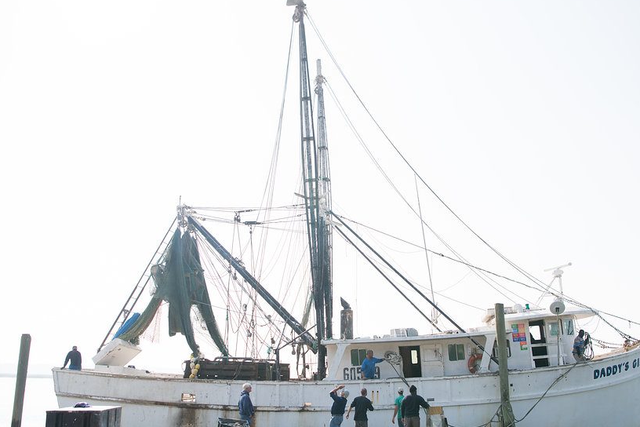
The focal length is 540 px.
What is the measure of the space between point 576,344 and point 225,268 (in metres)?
11.9

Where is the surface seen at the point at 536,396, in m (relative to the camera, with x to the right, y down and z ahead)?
(6.23, 5.27, 15.22)

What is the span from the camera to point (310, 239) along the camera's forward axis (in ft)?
62.8

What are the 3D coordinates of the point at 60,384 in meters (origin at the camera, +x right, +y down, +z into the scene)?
(-8.26, 5.43, 17.17)

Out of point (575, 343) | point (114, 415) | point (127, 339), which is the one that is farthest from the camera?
point (127, 339)

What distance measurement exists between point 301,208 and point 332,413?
870cm

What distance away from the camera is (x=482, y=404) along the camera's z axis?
15.2 metres

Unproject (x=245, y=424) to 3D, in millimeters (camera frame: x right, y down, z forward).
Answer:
(-1812, 5101, 12951)

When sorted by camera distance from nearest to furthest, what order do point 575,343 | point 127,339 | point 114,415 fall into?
point 114,415, point 575,343, point 127,339

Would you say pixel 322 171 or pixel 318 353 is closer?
pixel 318 353

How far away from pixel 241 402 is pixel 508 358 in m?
8.23

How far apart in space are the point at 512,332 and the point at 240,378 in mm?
8526

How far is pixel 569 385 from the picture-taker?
15306 millimetres

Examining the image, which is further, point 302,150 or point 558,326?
point 302,150

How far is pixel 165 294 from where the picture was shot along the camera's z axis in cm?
1902

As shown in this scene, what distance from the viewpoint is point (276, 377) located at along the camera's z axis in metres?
16.9

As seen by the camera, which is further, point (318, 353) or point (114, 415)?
point (318, 353)

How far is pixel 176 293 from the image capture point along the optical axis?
19.1 metres

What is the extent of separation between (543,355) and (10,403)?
64957 millimetres

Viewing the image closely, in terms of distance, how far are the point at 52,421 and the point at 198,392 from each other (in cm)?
1062

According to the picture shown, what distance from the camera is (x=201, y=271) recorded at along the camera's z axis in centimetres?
1952

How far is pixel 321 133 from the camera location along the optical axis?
22030 mm

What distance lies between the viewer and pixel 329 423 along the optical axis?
15723mm
